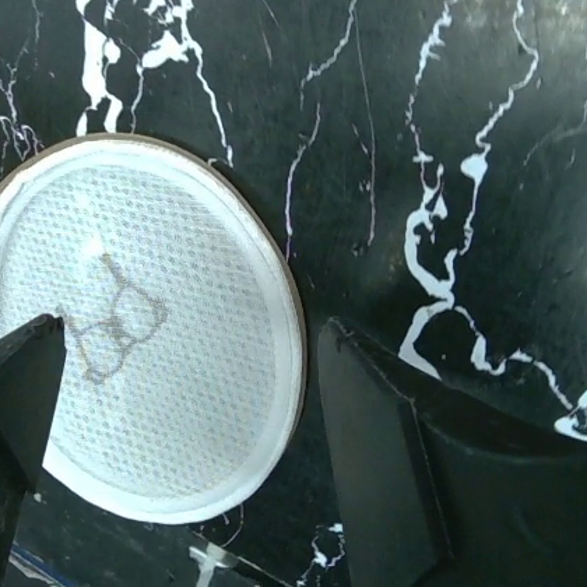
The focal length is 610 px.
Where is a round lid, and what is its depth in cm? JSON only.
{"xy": [125, 245], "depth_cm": 24.0}
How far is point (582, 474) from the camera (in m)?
0.045
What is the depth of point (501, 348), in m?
0.184
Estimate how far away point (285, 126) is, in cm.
20.1
